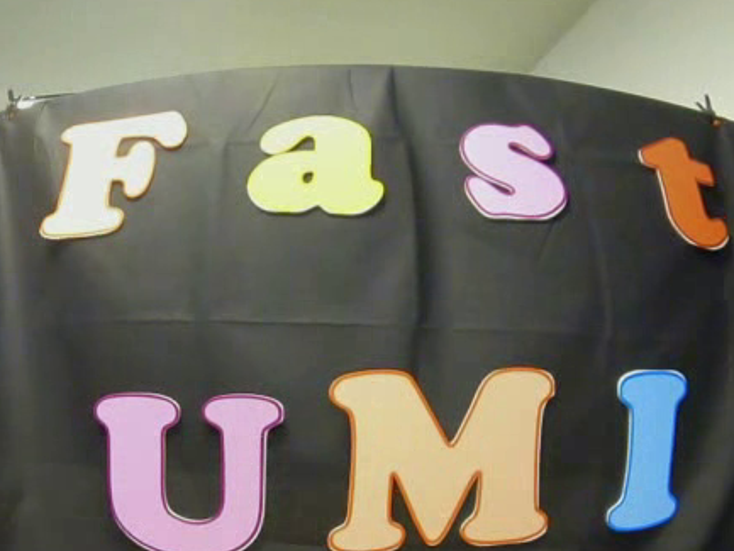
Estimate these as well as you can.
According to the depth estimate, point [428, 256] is 84.6 cm from the camera.
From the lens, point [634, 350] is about 83.8 cm away.
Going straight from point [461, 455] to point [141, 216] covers 66.6 cm.
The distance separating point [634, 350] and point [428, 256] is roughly 39.3 cm.
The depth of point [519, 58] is 118.7 cm.
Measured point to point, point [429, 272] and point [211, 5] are 76.2 cm apart.
